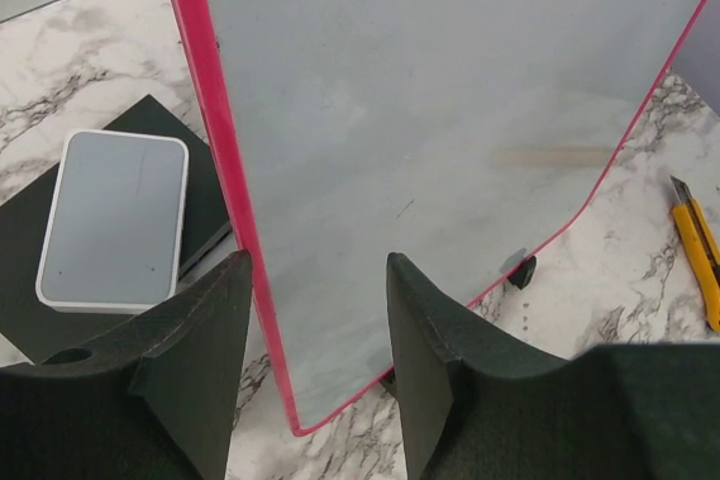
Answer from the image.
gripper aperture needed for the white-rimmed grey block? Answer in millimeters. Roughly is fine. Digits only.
70
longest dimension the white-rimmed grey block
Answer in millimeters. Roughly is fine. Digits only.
105
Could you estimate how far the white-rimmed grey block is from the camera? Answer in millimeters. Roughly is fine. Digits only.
276
